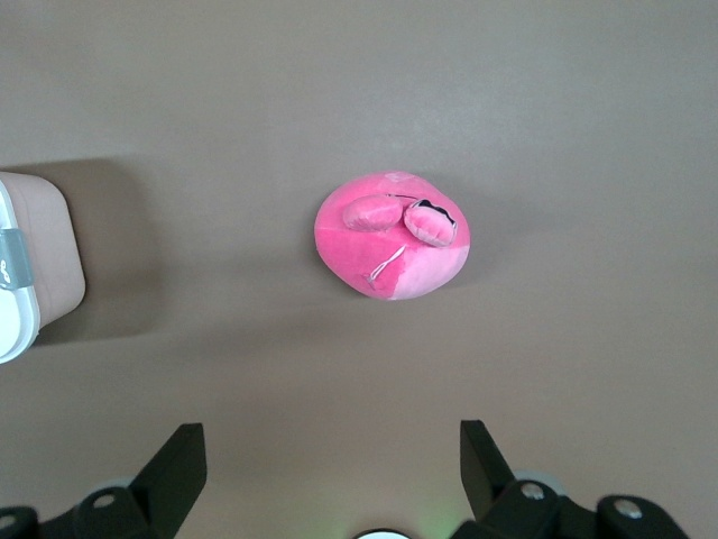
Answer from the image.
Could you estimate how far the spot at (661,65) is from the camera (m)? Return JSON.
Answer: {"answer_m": 0.553}
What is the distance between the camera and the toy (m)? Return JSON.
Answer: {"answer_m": 0.456}
